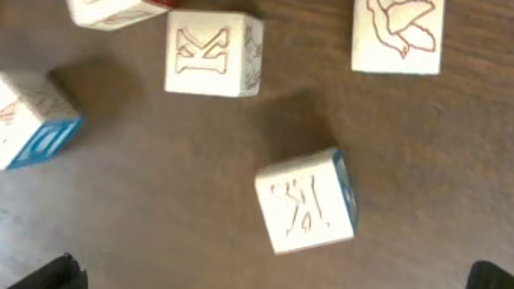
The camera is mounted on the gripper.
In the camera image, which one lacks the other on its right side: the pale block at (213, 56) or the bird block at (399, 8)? The bird block.
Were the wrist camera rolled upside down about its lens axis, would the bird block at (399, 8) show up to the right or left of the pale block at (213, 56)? Left.
